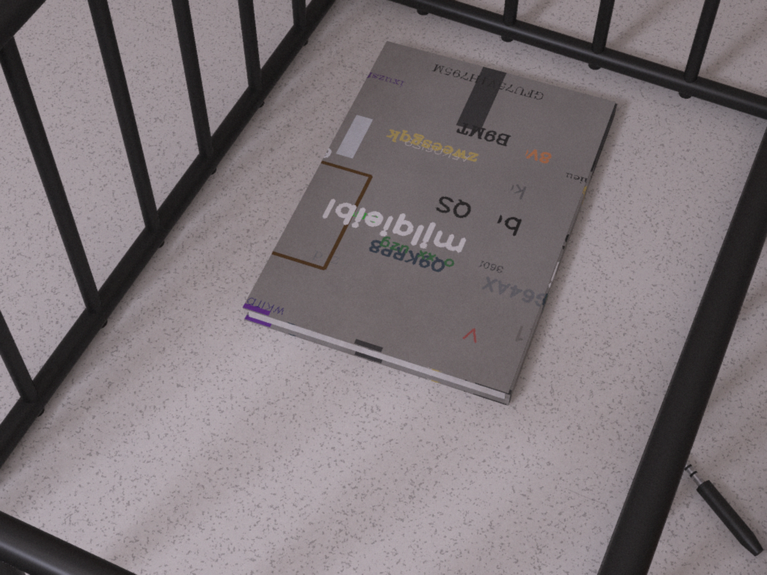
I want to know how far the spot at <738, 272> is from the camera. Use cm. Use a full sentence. The distance from the camera to the spot at <738, 272> comes out to 33.9 cm.
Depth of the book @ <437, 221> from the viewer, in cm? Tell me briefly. The book @ <437, 221> sits 57.0 cm from the camera.
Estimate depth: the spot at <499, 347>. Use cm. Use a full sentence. From where the picture was taken, the spot at <499, 347> is about 52.9 cm away.
